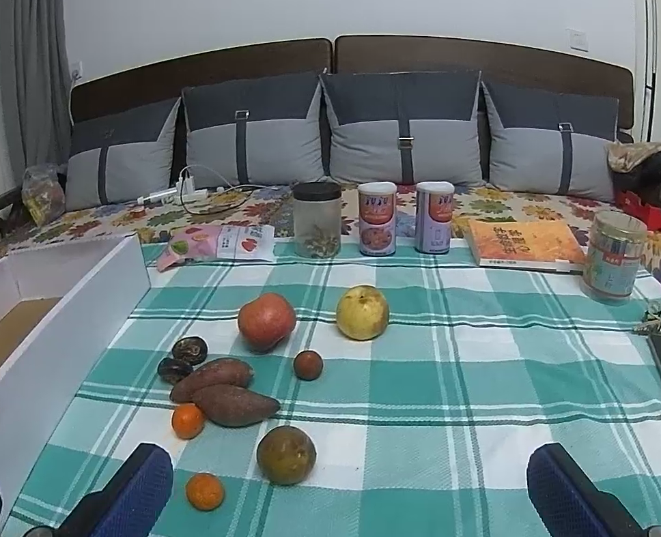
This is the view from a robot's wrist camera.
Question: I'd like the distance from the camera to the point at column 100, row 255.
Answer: 62.6 cm

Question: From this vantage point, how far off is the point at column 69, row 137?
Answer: 174.1 cm

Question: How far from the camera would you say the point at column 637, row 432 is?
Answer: 31.8 cm

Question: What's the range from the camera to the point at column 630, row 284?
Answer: 52.9 cm

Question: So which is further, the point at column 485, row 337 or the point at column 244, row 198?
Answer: The point at column 244, row 198

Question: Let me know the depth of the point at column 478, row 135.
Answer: 146.7 cm

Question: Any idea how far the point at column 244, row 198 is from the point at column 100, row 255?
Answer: 80.2 cm

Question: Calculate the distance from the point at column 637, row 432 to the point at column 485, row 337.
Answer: 22.1 cm

